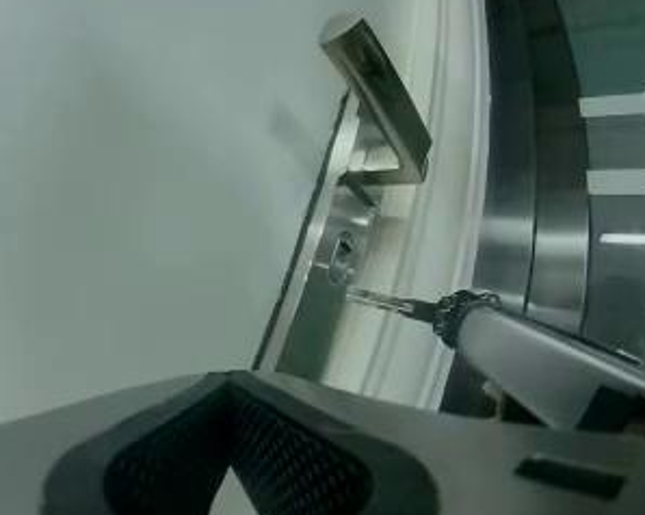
**Question:** At what distance from the camera does the point at (x=50, y=208) appear? Tell me briefly.
**Answer:** 0.099m, roughly.

**Question:** please estimate depth for the point at (x=511, y=213)
Tell me briefly.
**Answer:** Close to 0.537m.

**Question:** Which is nearer to the camera, would you say: the point at (x=401, y=345) or the point at (x=373, y=44)? Tell me briefly.
**Answer:** Closer: the point at (x=373, y=44)

**Question:** What depth would a depth sensor at the camera report for the point at (x=262, y=232)? Tell me briefly.
**Answer:** The camera is 0.196m from the point at (x=262, y=232).

**Question:** From the camera, how far is the point at (x=373, y=176)? Tell me briefly.
**Answer:** That's 0.242m.

**Question:** Depth estimate for the point at (x=332, y=139), please. Tell me briefly.
**Answer:** About 0.239m from the camera.

**Question:** How far is the point at (x=50, y=208) located from the point at (x=373, y=176)? Tell me briefly.
**Answer:** My estimate is 0.208m.

